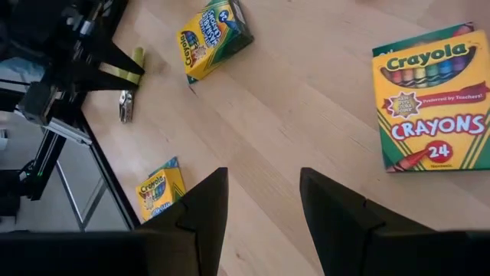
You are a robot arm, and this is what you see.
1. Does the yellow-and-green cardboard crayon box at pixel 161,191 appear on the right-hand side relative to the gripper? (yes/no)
No.
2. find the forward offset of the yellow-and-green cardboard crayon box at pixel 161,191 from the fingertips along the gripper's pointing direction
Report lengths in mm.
204 millimeters.
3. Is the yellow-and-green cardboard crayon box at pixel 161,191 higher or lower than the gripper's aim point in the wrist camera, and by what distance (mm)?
139 millimeters down.
